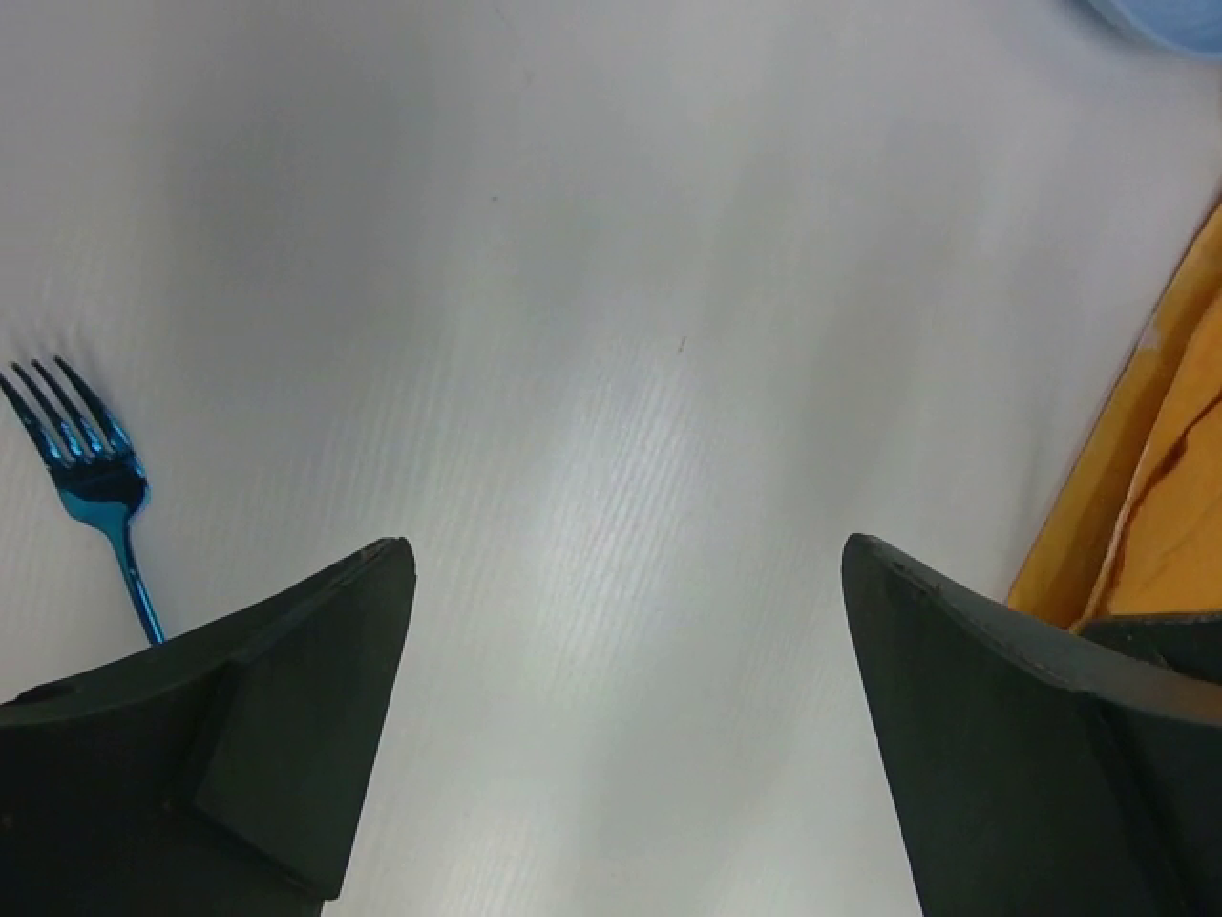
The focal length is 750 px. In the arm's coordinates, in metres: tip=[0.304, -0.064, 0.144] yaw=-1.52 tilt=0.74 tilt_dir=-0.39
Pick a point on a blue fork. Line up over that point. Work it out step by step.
Blue fork: at (94, 476)
Going straight down, the gripper lands at: (500, 441)
Offset right in the image ≈ -0.126 m
Offset up in the image ≈ -0.002 m
Image right, in the arm's axes = (cos(yaw), sin(yaw)) = (cos(-1.52), sin(-1.52)) = (0.051, -0.999)
Image up, in the arm's axes = (-sin(yaw), cos(yaw)) = (0.999, 0.051)
Move = offset right × image right + offset up × image up = -0.126 × (0.051, -0.999) + (-0.002) × (0.999, 0.051) = (-0.008, 0.126) m
New position = tip + move = (0.304, -0.064) + (-0.008, 0.126) = (0.296, 0.062) m
Distance to move = √((-0.008)² + 0.126²) = 0.126 m
Lined up to begin with (within 0.02 m)? 0.126 ≥ 0.02, so no
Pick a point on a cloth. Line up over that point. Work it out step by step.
Cloth: at (1144, 499)
Going straight down, the gripper lands at: (500, 441)
Offset right in the image ≈ 0.332 m
Offset up in the image ≈ -0.053 m
Image right, in the arm's axes = (cos(yaw), sin(yaw)) = (cos(-1.52), sin(-1.52)) = (0.051, -0.999)
Image up, in the arm's axes = (-sin(yaw), cos(yaw)) = (0.999, 0.051)
Move = offset right × image right + offset up × image up = 0.332 × (0.051, -0.999) + (-0.053) × (0.999, 0.051) = (-0.036, -0.334) m
New position = tip + move = (0.304, -0.064) + (-0.036, -0.334) = (0.268, -0.398) m
Distance to move = √((-0.036)² + (-0.334)²) = 0.336 m
Lined up to begin with (within 0.02 m)? 0.336 ≥ 0.02, so no
